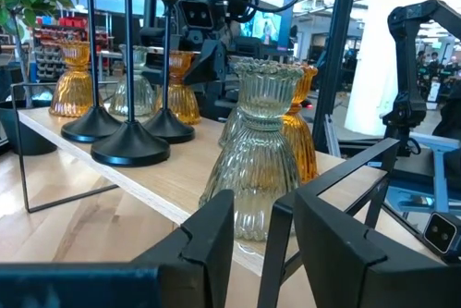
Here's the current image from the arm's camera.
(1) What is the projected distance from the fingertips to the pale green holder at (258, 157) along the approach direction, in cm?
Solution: 5.2 centimetres.
